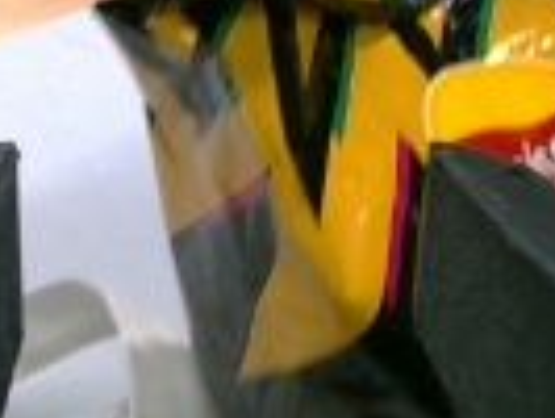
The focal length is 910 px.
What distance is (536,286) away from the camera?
0.276 feet

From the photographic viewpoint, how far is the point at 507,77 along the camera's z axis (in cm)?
18.2

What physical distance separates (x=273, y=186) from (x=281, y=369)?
0.115 feet

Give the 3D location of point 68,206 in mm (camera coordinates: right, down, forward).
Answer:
(-86, -1, 367)

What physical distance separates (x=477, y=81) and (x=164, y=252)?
0.200 metres

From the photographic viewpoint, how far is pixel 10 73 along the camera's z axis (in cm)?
43.2

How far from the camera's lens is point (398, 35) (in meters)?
0.176

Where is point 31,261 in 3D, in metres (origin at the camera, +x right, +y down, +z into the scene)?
(-0.095, 0.020, 0.341)

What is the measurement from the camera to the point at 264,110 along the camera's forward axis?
0.169 metres

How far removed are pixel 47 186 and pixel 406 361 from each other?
24.3 cm

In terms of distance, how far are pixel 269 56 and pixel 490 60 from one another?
0.043 m

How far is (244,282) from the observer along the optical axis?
0.178 meters

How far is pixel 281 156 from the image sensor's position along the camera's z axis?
16.9cm

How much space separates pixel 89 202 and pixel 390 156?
222mm

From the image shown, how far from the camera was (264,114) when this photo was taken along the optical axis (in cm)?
16.9

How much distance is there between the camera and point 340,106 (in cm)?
17.1

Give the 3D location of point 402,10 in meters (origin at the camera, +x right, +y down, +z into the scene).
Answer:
(0.023, -0.038, 0.177)
